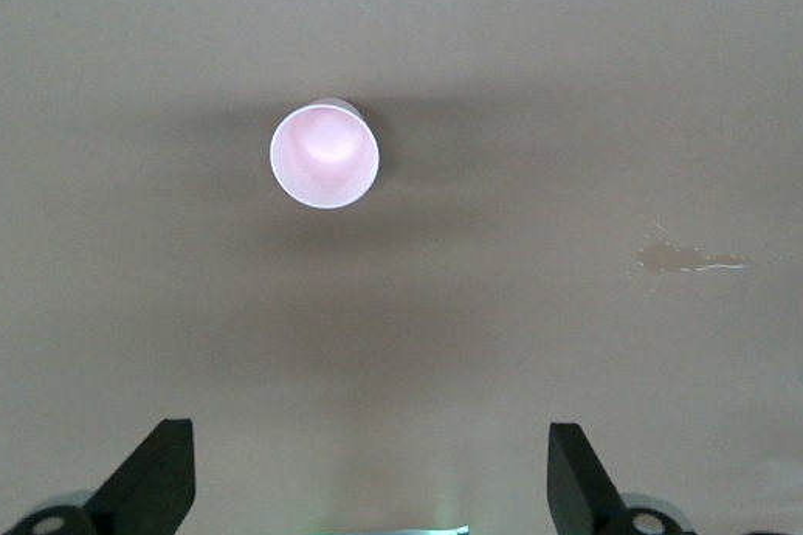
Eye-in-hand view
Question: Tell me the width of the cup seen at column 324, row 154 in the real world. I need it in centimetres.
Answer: about 8.3 cm

